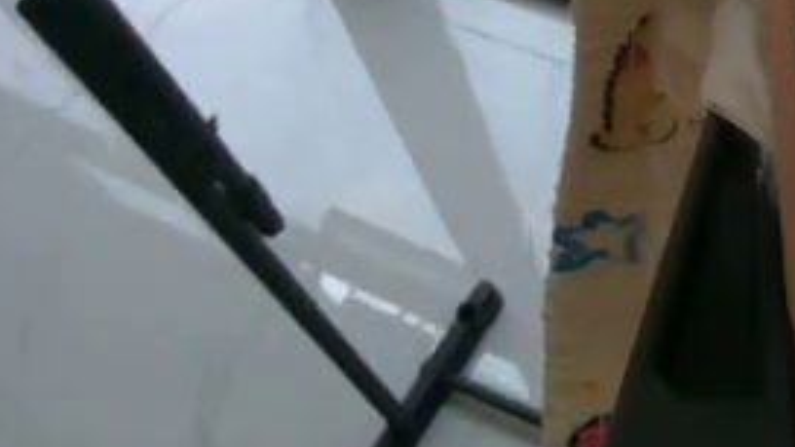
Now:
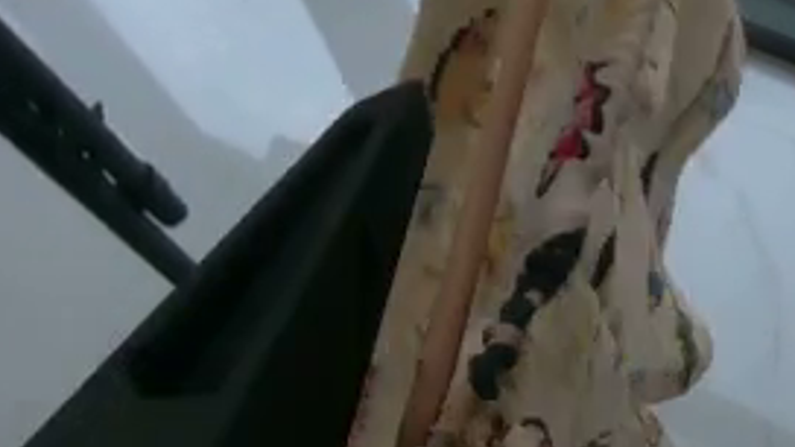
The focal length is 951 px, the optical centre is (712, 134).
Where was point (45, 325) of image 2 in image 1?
[132, 373]
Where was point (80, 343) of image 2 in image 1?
[164, 388]
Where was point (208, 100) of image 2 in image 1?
[280, 155]
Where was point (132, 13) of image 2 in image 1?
[209, 77]
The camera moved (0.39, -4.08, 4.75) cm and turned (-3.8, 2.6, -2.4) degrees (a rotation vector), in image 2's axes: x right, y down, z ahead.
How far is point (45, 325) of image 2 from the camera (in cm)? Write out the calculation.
In image 1: (132, 373)
Lens distortion: too large to triangulate
Depth ≈ 118.7 cm
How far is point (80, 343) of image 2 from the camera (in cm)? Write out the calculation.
In image 1: (164, 388)
Lens distortion: too large to triangulate
Depth ≈ 117.8 cm
